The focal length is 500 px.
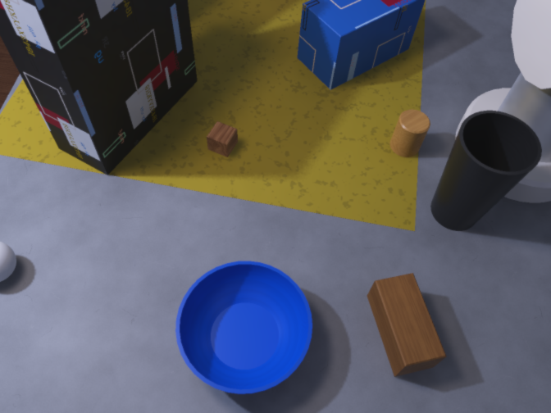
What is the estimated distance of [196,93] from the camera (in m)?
0.57

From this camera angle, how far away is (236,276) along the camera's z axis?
1.416ft

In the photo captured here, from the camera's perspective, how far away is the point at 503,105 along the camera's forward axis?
497mm

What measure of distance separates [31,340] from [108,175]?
17.0 centimetres

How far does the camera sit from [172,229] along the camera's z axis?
0.48m

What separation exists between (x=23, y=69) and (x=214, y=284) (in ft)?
0.79

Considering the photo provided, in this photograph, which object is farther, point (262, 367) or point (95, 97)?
point (95, 97)

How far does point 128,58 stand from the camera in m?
0.45

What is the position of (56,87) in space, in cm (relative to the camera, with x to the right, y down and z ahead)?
(-17.9, -9.8, 41.4)

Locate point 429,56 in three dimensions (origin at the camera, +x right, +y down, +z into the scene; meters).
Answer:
(0.191, -0.186, 0.620)

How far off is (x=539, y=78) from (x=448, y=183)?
0.365 feet

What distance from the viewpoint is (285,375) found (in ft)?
1.23

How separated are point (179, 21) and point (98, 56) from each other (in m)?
0.11

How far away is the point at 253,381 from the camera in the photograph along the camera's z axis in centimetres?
39.4

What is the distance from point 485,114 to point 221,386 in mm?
309

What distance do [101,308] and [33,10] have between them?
9.42 inches

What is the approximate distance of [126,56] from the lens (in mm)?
445

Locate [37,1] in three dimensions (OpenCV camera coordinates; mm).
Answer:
(-158, -136, 336)

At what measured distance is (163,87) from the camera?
521 millimetres
